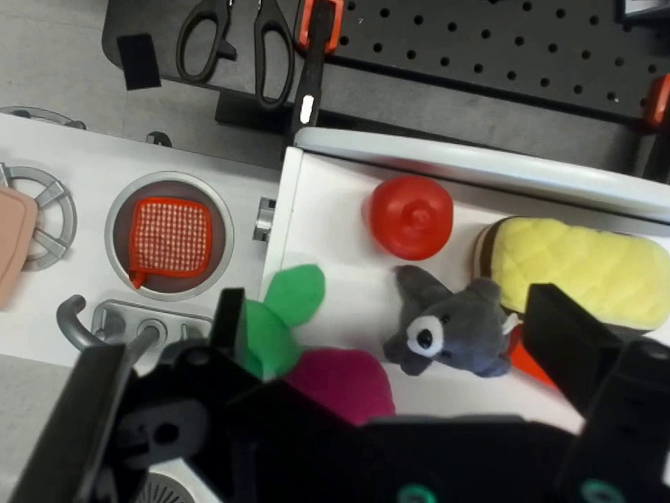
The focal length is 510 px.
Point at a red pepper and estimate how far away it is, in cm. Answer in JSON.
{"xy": [412, 217], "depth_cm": 22.7}
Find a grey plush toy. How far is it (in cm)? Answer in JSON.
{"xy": [452, 331], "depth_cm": 22.8}
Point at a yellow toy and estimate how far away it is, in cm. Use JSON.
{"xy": [583, 272], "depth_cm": 22.7}
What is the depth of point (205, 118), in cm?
109.2
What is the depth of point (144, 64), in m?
0.389
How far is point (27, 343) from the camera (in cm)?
66.0
